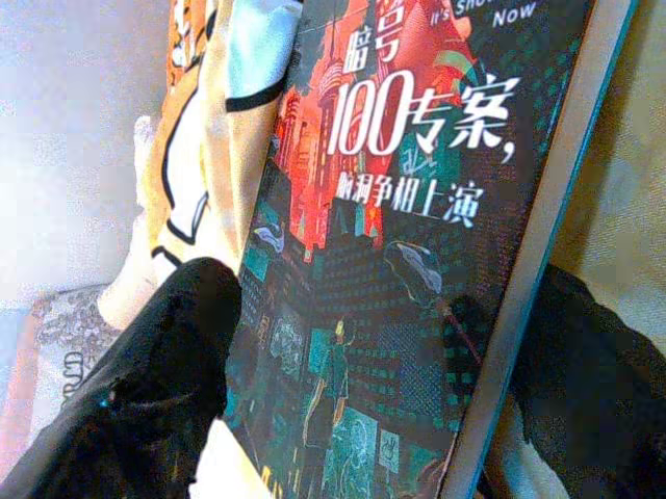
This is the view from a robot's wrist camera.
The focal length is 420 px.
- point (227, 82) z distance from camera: 20.6 cm
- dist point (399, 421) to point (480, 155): 6.2 cm
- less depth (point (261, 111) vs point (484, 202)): point (484, 202)
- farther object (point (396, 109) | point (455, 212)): point (396, 109)
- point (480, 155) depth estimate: 8.6 cm
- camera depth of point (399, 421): 9.9 cm
